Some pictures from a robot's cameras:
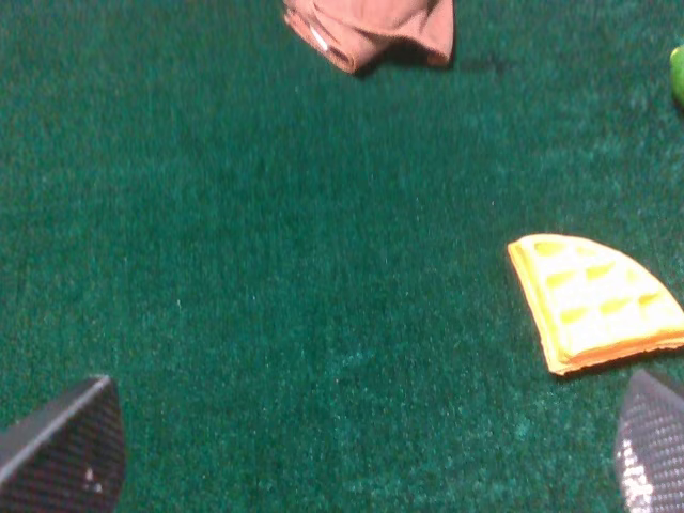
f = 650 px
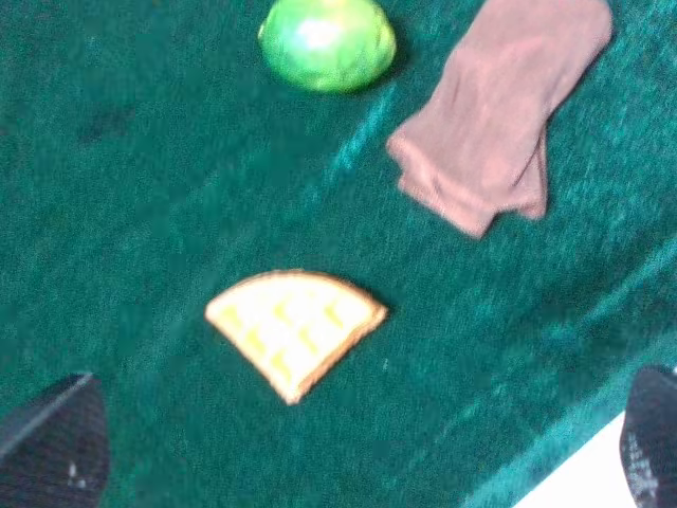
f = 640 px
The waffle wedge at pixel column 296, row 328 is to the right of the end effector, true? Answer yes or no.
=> no
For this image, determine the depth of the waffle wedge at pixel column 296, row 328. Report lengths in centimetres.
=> about 41.3 centimetres
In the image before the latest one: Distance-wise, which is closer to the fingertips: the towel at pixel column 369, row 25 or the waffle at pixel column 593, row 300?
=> the waffle
